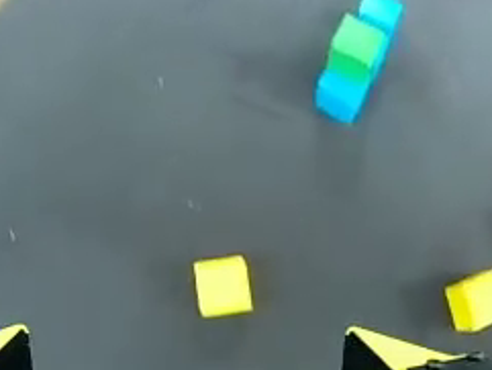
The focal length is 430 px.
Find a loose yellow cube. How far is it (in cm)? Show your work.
Pixel: (225, 283)
Edge pixels: (219, 259), (227, 316)
Span in the image = sqrt((227 - 219)**2 + (316 - 259)**2) = 58 px
Actual span ~ 3.5 cm
Distance = focal length * actual span / span in the image = 430 * 3.5 / 58 = 25.9 cm
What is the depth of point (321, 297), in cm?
26.5
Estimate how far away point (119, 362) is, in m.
0.275
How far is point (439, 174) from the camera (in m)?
0.274
